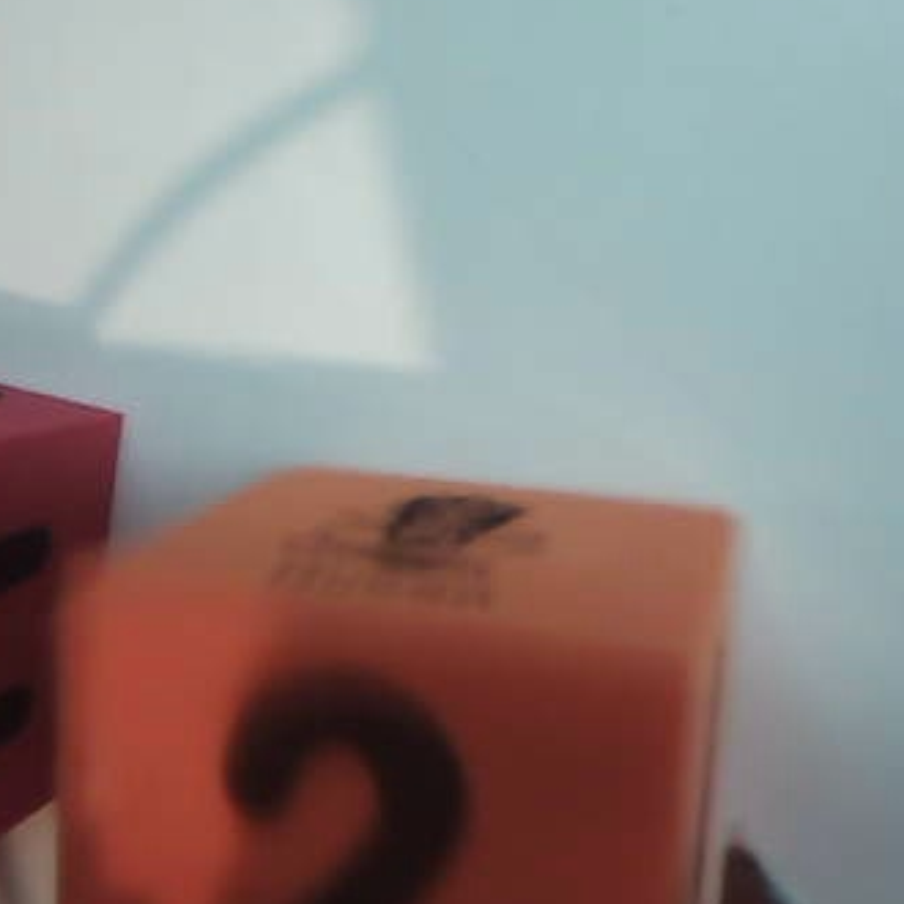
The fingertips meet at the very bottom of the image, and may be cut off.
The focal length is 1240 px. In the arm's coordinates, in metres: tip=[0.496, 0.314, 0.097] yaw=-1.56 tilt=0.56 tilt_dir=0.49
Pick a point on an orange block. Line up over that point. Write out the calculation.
Orange block: pixel (395, 754)
Spot straight below the gripper: (346, 874)
Gap right in the image: about 0.004 m
Gap up in the image: about 0.010 m
Image right, in the arm's axes = (cos(yaw), sin(yaw)) = (cos(-1.56), sin(-1.56)) = (0.011, -1.000)
Image up, in the arm's axes = (-sin(yaw), cos(yaw)) = (1.000, 0.011)
Move = gap right * image right + gap up * image up = 0.004 * (0.011, -1.000) + 0.010 * (1.000, 0.011) = (0.010, -0.004) m
New position = tip + move = (0.496, 0.314) + (0.010, -0.004) = (0.506, 0.310) m
Length of the move = sqrt(0.010^2 + (-0.004)^2) = 0.011 m
Lined up to begin with (within 0.02 m)? 0.011 < 0.02, so yes
